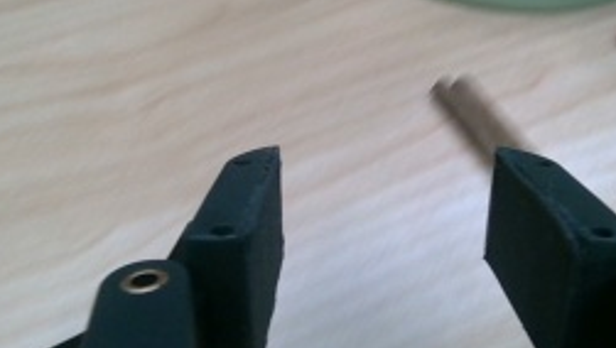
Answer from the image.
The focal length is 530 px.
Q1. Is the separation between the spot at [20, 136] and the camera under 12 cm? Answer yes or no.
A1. no

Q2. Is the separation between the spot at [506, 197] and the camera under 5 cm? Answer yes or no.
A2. no

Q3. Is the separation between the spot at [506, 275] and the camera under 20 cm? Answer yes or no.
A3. yes

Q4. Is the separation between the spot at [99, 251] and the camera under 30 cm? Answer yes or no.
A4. yes

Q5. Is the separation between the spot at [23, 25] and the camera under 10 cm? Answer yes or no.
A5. no

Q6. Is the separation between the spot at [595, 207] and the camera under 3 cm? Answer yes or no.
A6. no

